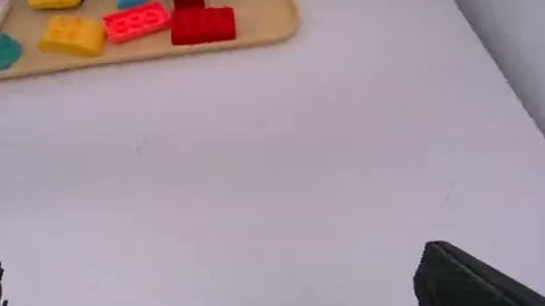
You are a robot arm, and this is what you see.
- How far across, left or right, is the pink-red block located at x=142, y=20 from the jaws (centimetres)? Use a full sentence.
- In the left-right direction, the pink-red block located at x=142, y=20 is displaced from the claw by 7.0 centimetres to the left.
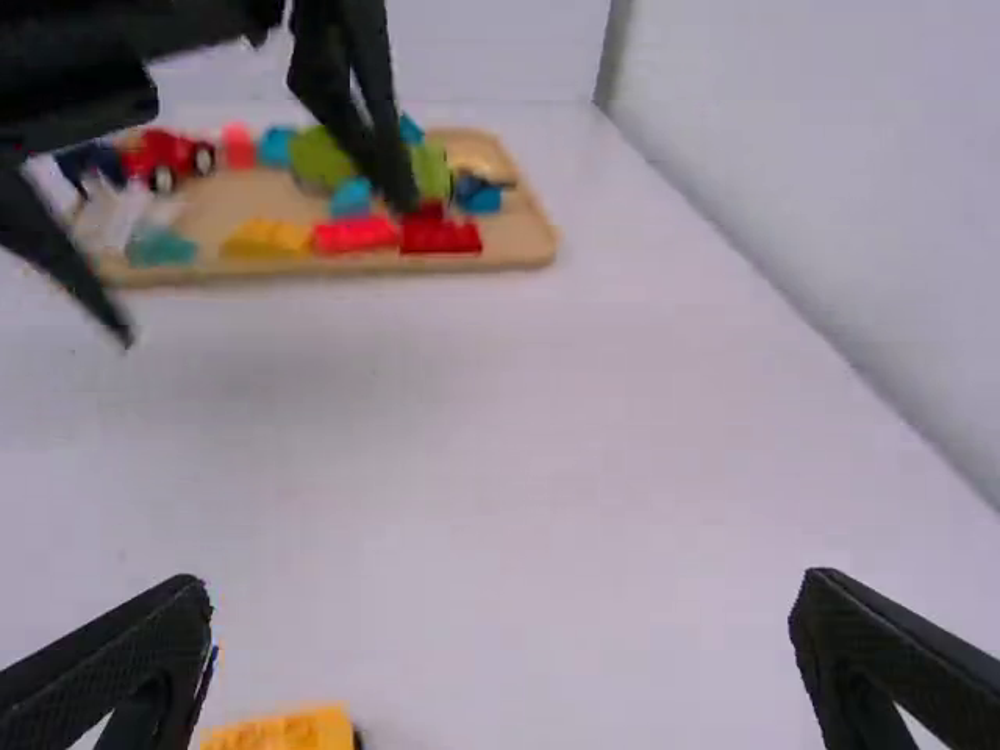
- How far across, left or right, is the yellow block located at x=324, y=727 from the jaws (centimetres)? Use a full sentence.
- In the left-right direction, the yellow block located at x=324, y=727 is displaced from the claw by 6.2 centimetres to the left.
